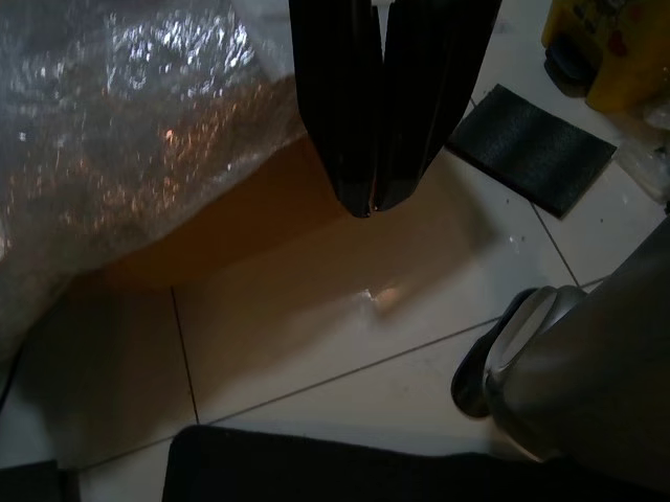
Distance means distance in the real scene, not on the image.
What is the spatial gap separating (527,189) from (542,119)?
5.23 inches

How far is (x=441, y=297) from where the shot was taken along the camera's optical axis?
607 mm

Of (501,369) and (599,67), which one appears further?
(599,67)

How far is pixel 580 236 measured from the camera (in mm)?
621

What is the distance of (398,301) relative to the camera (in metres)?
0.61

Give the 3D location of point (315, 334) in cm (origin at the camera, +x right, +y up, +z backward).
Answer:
(-2.8, -12.6, -60.6)

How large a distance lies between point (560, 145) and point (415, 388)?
0.43 m

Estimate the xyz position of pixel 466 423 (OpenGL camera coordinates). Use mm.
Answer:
(166, -223, -534)

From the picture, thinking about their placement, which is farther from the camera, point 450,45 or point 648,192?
point 648,192

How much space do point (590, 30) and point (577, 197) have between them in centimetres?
25.1

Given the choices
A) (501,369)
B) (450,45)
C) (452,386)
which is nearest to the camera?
(450,45)

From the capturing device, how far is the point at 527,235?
628mm

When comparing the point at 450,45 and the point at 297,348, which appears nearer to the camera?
the point at 450,45

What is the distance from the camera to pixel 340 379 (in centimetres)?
58.1

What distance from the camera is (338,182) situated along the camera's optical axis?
0.283 feet

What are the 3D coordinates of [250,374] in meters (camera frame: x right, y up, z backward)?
(-0.118, -0.181, -0.595)

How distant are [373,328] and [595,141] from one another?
0.45 m

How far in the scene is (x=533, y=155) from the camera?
659mm

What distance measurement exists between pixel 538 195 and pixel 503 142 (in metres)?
0.10

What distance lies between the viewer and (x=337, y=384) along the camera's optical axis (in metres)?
0.58

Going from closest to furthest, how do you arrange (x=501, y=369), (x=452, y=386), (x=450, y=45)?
(x=450, y=45)
(x=501, y=369)
(x=452, y=386)

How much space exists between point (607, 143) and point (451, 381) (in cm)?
44.0

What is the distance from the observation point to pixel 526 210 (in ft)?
2.11
